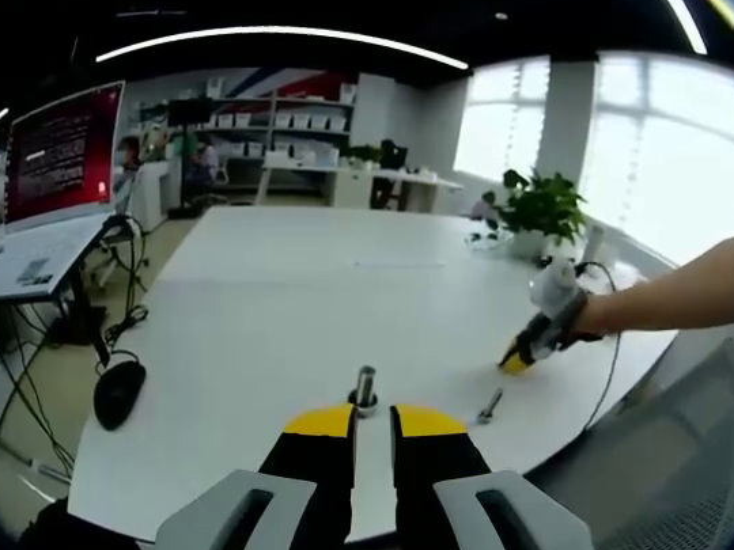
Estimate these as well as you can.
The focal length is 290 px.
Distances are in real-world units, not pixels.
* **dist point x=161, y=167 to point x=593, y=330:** 4.11 m
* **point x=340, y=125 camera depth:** 5.19 m
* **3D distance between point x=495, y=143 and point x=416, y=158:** 2.43 m
